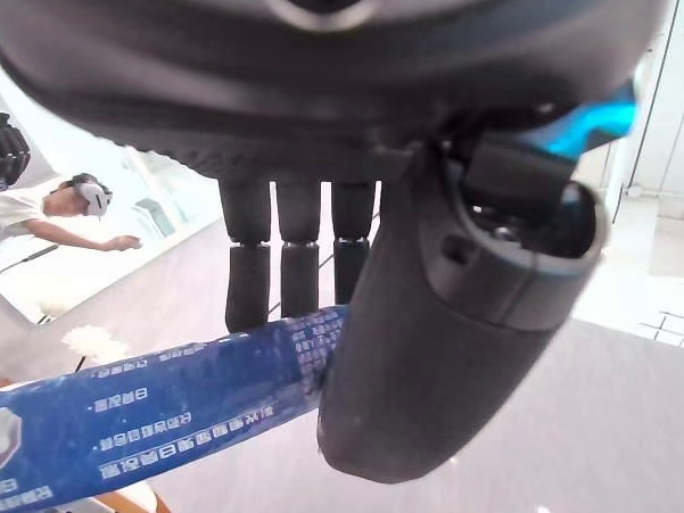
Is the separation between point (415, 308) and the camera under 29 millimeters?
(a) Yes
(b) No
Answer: b
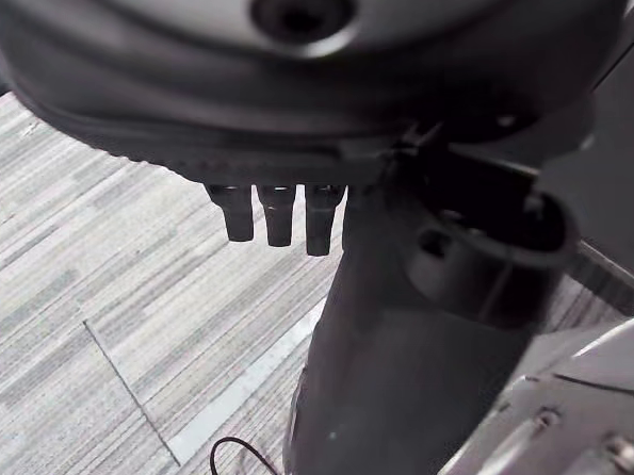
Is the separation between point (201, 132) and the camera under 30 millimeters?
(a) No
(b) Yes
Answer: a
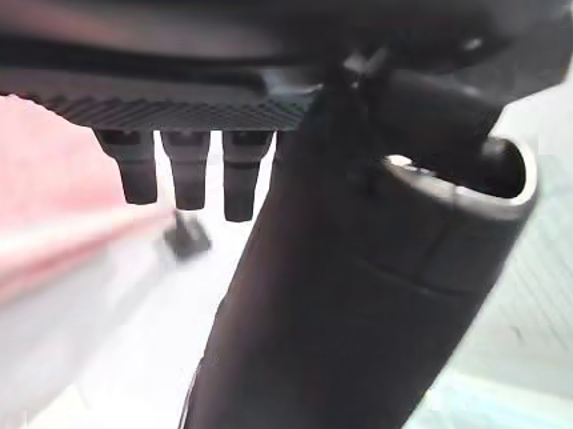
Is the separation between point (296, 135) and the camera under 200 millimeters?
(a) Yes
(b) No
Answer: a
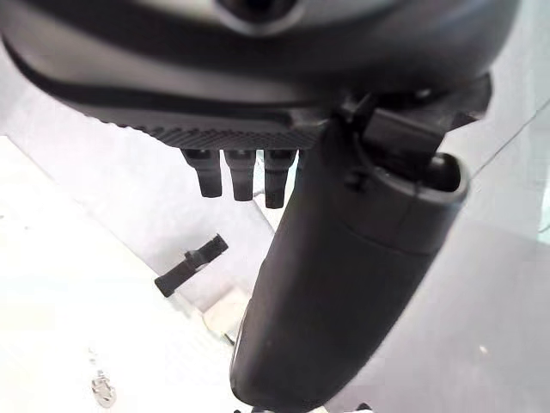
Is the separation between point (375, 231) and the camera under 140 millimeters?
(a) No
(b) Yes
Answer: b
